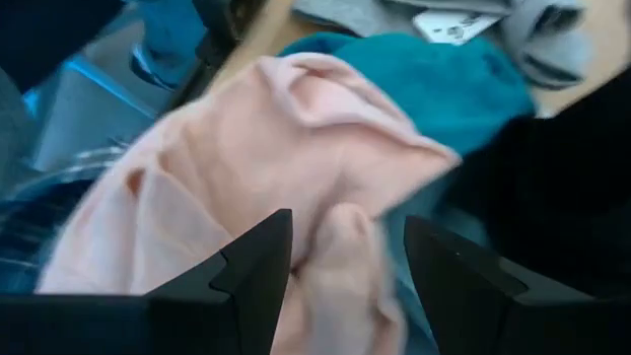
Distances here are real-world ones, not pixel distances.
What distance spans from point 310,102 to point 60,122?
978 millimetres

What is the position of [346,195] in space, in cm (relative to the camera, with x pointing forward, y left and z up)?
(11.8, -1.1, -0.6)

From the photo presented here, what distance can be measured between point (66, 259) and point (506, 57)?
0.825 feet

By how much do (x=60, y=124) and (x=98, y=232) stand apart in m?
0.944

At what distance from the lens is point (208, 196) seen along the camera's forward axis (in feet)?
0.405

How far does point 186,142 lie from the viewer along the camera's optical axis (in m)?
0.127

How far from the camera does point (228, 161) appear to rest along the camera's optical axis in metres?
0.126

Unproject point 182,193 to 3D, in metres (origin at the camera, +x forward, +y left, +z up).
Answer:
(0.116, 0.047, -0.006)

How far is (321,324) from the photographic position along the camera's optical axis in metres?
0.109

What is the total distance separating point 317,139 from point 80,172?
5.45 inches

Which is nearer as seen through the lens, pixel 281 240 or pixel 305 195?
pixel 281 240

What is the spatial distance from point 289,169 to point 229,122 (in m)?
0.032

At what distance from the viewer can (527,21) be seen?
191 mm

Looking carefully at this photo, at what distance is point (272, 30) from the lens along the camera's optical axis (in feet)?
0.813

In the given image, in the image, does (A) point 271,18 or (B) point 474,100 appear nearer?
(B) point 474,100

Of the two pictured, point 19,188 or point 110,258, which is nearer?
point 110,258

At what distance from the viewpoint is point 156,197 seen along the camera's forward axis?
0.114 meters

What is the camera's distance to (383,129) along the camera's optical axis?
0.390 feet

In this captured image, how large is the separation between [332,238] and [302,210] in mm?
15

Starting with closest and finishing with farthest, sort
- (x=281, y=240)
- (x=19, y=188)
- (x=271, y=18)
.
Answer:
(x=281, y=240) → (x=19, y=188) → (x=271, y=18)

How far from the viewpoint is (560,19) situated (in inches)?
7.81

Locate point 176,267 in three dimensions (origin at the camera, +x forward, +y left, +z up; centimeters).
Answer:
(11.3, 4.8, -3.1)

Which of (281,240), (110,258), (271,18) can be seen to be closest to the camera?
(281,240)
